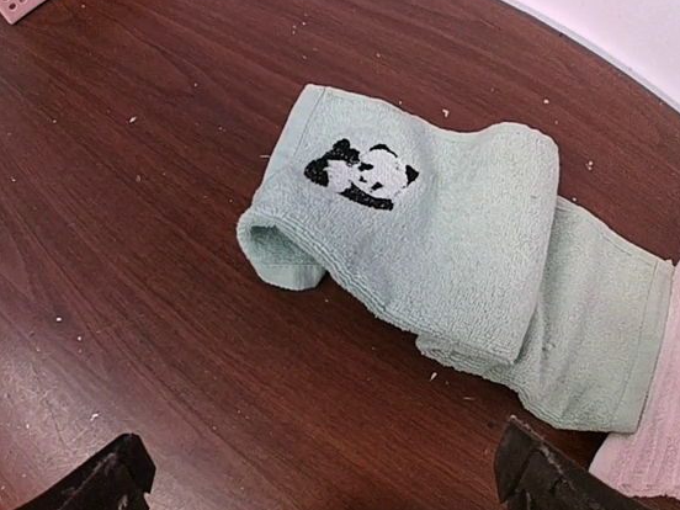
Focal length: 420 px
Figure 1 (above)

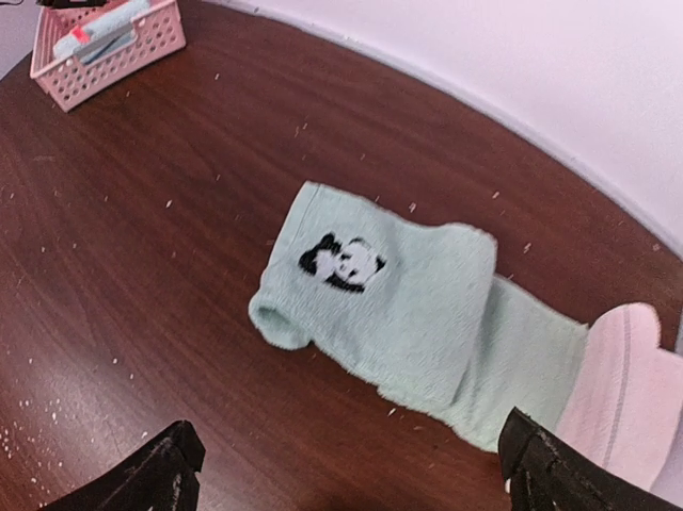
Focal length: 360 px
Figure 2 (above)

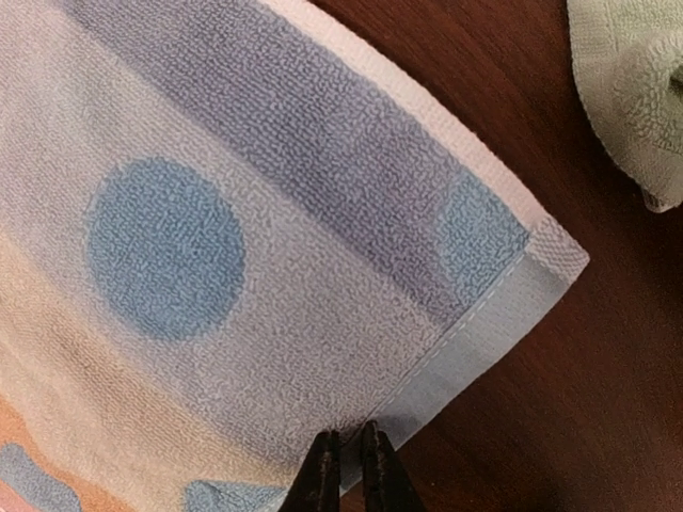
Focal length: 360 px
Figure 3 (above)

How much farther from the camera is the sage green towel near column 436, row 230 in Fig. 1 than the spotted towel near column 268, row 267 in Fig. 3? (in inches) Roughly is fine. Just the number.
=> 5
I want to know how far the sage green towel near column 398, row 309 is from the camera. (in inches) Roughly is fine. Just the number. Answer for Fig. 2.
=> 10
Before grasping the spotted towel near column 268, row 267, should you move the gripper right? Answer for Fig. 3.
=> No.
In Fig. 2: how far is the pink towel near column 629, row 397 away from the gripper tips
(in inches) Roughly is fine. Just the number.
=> 8
